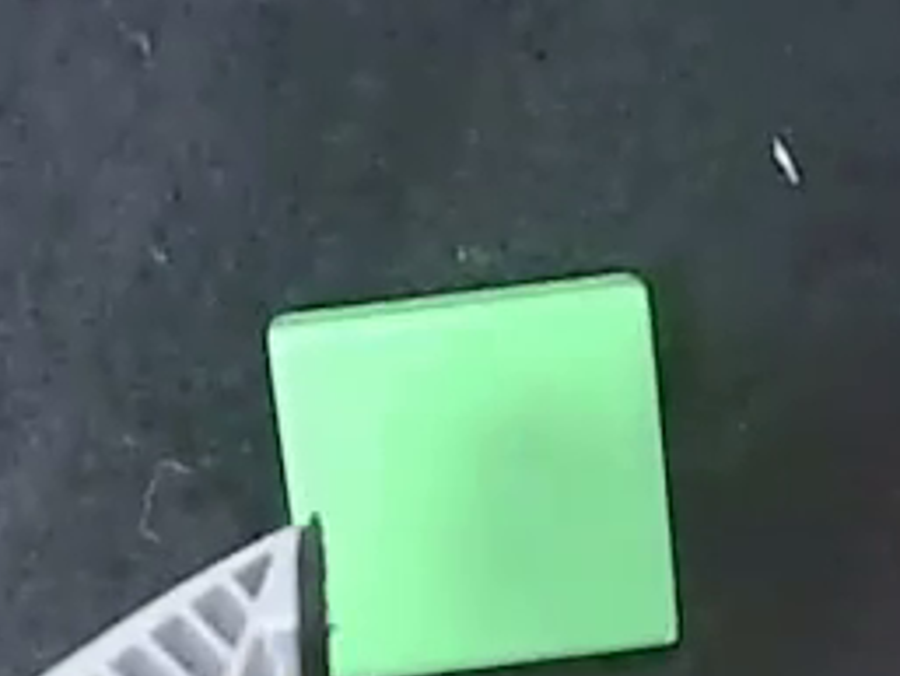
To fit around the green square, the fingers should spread 3.4 cm.
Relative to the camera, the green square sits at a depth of 14.6 cm.
